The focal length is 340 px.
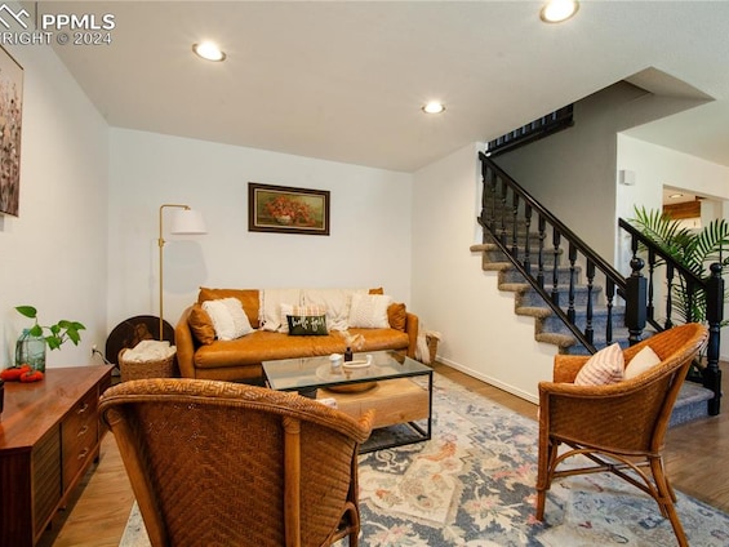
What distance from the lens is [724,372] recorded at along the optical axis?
12.0 ft

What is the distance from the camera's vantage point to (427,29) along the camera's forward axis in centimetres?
185

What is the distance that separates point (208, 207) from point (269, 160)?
865 millimetres

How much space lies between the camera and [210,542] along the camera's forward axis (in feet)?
2.85

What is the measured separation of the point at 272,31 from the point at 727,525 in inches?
128

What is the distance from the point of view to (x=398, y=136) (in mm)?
3360

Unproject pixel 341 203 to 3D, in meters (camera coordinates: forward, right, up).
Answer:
(4.26, -0.29, 0.89)

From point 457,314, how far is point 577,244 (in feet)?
4.58

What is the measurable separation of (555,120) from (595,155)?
1.93 feet

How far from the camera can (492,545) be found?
1.32 metres

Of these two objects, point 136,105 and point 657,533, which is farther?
point 136,105

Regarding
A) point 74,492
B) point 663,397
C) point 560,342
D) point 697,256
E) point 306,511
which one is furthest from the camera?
point 697,256

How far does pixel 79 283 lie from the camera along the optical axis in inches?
99.3

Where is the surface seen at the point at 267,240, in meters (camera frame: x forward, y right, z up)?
(3.91, -1.12, 0.38)

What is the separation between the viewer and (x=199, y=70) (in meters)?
2.29

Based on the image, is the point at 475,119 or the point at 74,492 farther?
the point at 475,119

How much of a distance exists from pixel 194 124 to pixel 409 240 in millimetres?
2856

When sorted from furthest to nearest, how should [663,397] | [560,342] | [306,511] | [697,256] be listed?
[697,256] → [560,342] → [663,397] → [306,511]

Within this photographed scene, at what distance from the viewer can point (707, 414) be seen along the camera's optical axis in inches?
98.9

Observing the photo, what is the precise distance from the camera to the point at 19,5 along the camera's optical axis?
1.75 m

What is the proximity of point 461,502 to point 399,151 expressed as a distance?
10.9ft

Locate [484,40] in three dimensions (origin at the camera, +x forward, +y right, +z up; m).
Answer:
(1.93, 0.69, 1.34)

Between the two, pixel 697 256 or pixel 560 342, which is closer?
pixel 560 342
